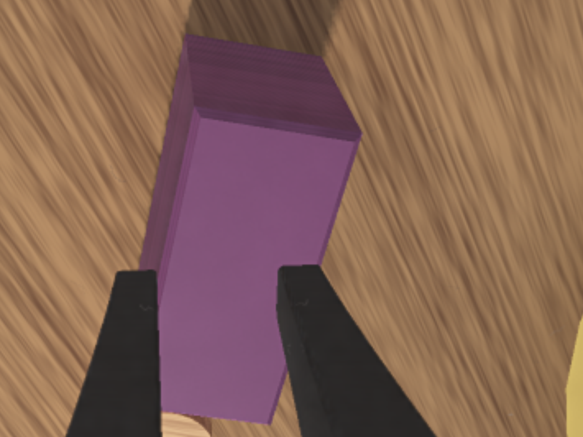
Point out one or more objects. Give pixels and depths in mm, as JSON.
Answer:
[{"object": "block", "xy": [240, 217], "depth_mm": 158}]

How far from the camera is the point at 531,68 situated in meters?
0.200

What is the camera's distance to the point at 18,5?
6.89 inches

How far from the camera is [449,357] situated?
23.8 cm

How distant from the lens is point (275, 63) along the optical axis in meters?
0.178

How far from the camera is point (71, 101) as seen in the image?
0.614ft
